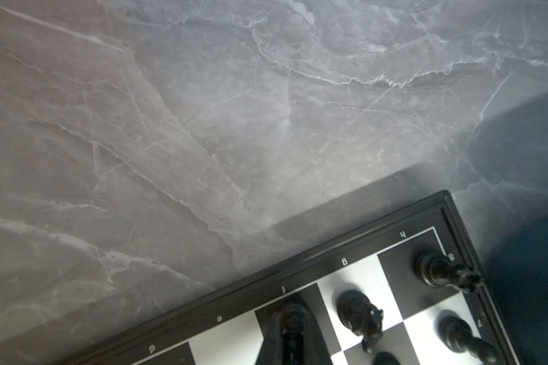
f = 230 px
Which direction, right or left, do you sweep the black pawn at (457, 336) to get it closer to the gripper, as the camera sees it?
1: right
2: left
Answer: 2
After spinning the image half a turn, is the black pawn on the left-hand side?
1: yes
2: no
Answer: 1
